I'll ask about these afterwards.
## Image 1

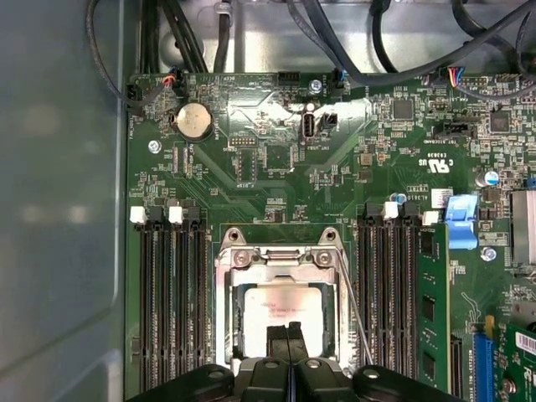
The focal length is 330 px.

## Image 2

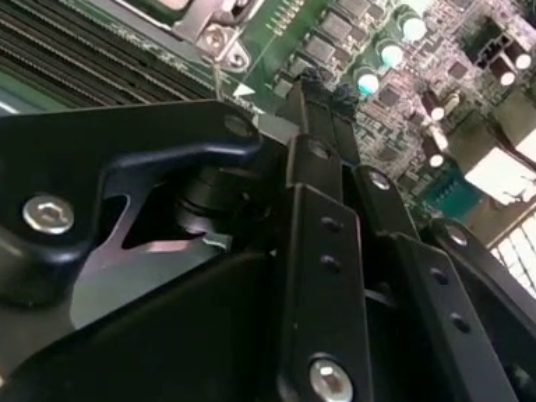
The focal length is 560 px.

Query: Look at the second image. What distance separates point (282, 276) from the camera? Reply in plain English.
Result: The depth of point (282, 276) is 79 millimeters.
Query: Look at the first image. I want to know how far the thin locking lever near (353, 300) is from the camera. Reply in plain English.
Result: The photo places the thin locking lever near (353, 300) at a depth of 188 millimeters.
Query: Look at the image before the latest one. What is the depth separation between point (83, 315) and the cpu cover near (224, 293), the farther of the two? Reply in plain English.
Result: The offset in depth of the cpu cover near (224, 293) relative to point (83, 315) is 36 millimeters.
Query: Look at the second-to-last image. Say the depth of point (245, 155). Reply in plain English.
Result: Seen from the camera, point (245, 155) lies at a depth of 194 millimeters.
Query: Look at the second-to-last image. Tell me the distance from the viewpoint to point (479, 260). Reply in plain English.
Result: By my estimate, point (479, 260) is 192 millimeters from the camera.
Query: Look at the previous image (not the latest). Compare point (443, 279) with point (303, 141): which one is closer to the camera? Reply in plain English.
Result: Of point (443, 279) and point (303, 141), nearest the camera position is point (443, 279).
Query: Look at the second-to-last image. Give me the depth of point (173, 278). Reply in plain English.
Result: Point (173, 278) is at a depth of 188 millimeters.
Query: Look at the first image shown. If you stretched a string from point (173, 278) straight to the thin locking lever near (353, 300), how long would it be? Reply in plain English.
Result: The segment joining point (173, 278) and the thin locking lever near (353, 300) has a length of 102 millimeters.
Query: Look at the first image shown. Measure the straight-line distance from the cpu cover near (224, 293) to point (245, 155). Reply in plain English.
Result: The vector from the cpu cover near (224, 293) to point (245, 155) has a length of 80 millimeters.
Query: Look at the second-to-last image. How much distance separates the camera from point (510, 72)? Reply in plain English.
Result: The camera sees point (510, 72) at a depth of 209 millimeters.
